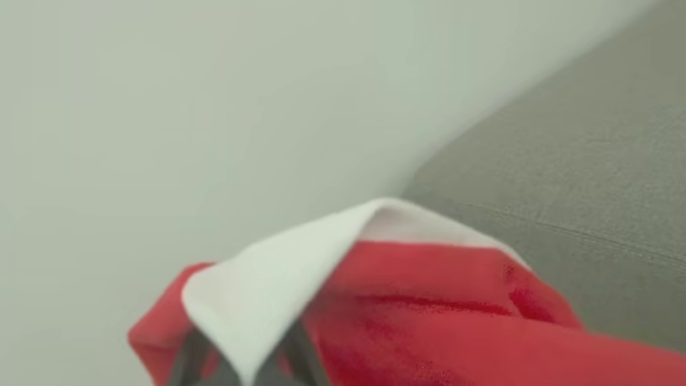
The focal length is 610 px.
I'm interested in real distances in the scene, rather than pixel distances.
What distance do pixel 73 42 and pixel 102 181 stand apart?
120 millimetres

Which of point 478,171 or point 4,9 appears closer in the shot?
point 4,9

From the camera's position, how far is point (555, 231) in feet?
1.902

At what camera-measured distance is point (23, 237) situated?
1.541ft

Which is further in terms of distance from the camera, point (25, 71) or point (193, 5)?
point (193, 5)

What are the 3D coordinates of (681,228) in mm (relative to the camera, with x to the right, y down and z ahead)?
(271, 29, 522)

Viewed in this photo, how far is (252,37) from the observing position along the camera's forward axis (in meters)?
0.579

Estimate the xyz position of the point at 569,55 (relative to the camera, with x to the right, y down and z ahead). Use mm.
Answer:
(344, -208, 984)

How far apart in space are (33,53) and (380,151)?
42.4cm

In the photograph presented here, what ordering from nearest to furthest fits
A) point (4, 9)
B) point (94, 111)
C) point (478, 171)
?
point (4, 9), point (94, 111), point (478, 171)

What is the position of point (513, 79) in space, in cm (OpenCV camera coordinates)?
(23.8, -15.9, 90.2)

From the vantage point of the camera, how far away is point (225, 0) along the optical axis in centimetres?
54.7

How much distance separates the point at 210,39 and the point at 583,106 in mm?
420

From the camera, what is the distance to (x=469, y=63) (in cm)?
82.2

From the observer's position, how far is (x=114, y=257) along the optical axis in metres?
0.532

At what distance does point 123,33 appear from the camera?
1.597 feet

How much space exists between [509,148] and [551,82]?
0.683ft

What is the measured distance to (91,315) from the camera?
0.530 metres

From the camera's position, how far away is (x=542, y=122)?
710 mm

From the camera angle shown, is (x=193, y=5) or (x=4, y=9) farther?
(x=193, y=5)

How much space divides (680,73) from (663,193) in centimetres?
24.9

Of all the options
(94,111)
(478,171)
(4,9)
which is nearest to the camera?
(4,9)

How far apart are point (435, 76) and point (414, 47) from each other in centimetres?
5.8
